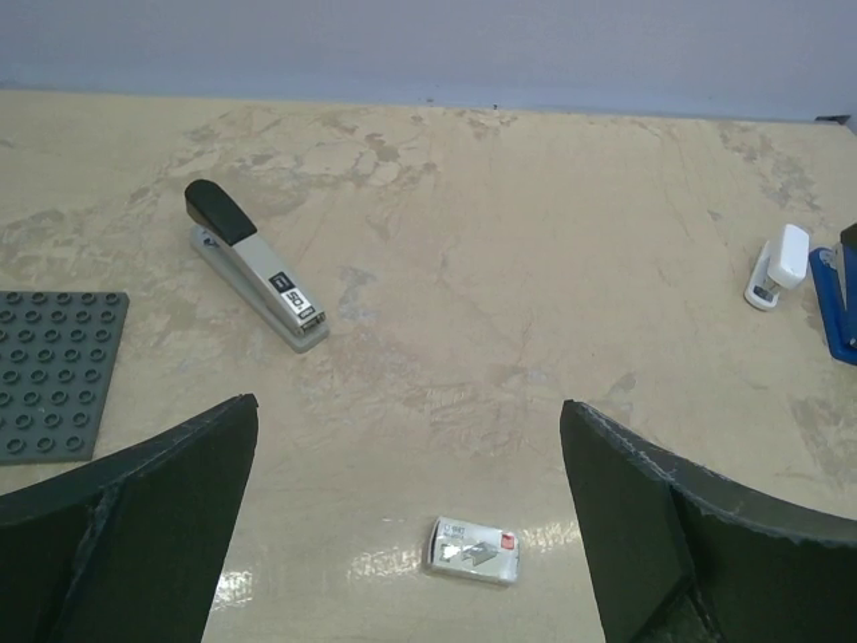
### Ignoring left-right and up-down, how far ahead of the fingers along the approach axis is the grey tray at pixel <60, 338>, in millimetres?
Approximately 157 millimetres.

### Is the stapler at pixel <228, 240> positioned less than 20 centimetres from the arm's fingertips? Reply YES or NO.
NO.

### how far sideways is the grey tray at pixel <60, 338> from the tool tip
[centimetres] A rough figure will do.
Left: 26 centimetres.

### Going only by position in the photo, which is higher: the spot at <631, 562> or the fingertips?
The fingertips.

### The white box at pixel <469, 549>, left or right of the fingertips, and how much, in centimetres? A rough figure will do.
Right: 3 centimetres.

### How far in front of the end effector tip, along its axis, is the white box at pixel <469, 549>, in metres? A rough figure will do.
Approximately 0.03 metres.

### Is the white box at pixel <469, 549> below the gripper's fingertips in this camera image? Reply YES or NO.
YES.

